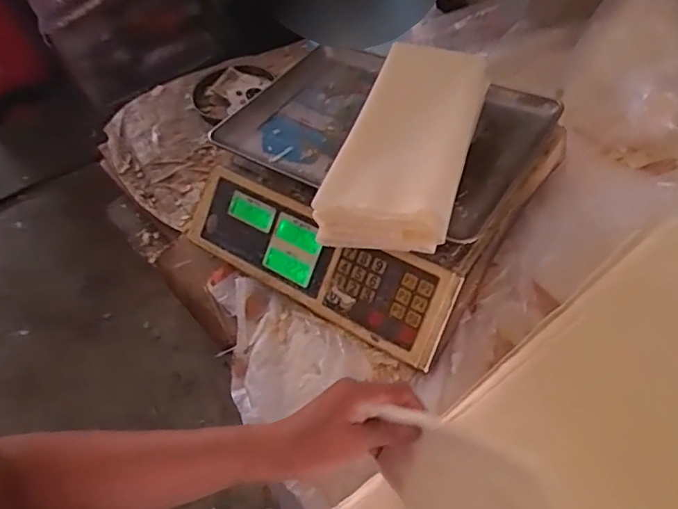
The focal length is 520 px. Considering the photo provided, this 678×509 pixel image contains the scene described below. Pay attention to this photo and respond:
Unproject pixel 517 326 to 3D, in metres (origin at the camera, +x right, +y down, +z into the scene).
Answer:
(0.177, 0.071, 0.501)

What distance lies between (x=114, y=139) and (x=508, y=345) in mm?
698

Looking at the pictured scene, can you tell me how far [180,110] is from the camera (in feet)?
2.85

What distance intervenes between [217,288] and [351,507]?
30.1 centimetres

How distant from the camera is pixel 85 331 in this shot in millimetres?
1204

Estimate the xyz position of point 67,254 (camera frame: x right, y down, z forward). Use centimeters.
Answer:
(-67.4, -0.1, 135.4)

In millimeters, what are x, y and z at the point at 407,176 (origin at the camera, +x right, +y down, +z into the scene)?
(59, -67, 439)

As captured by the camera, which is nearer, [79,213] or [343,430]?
[343,430]

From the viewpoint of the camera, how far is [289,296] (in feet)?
1.85

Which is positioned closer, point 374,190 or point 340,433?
point 340,433

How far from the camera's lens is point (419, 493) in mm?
386

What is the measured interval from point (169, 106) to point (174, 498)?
688 mm

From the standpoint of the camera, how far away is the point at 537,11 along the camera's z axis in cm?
74.9

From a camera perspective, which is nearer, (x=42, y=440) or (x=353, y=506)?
(x=42, y=440)

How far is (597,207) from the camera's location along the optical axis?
0.56m

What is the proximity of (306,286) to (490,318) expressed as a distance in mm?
193

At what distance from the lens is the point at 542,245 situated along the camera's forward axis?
0.55 m

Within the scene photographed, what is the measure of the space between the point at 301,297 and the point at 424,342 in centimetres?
14.5

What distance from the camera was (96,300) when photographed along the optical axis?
1.27 metres

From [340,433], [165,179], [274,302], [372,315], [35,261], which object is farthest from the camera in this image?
[35,261]

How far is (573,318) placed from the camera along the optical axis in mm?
507

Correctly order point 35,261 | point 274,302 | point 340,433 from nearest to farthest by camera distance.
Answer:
1. point 340,433
2. point 274,302
3. point 35,261

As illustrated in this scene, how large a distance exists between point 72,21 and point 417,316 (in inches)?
57.25
